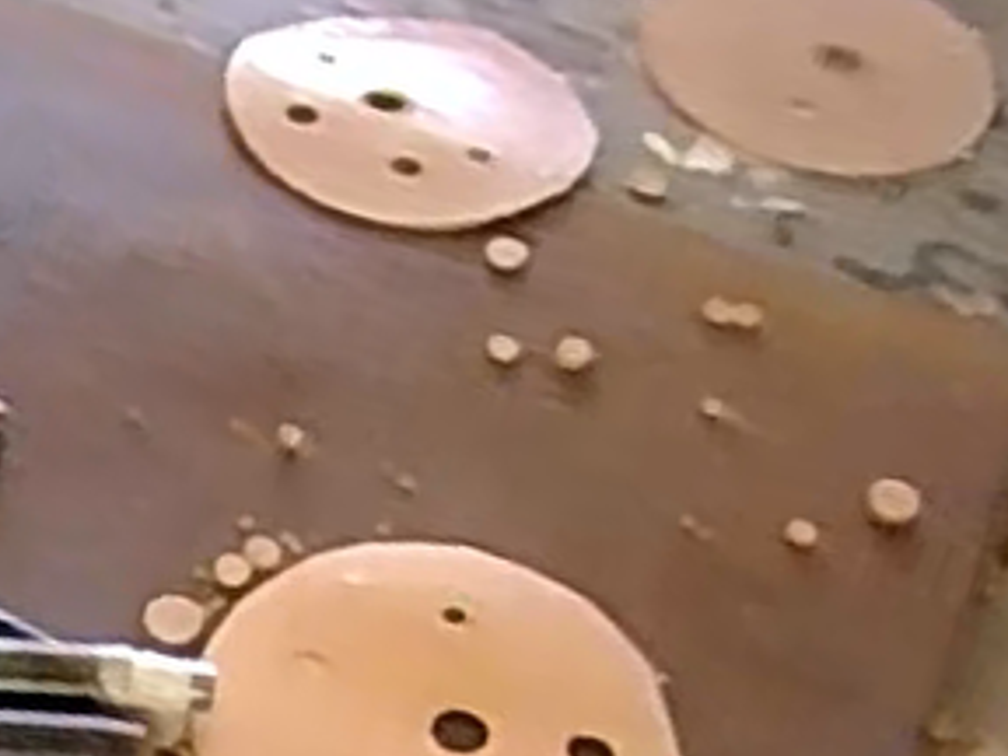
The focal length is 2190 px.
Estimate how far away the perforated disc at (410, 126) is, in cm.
64.9
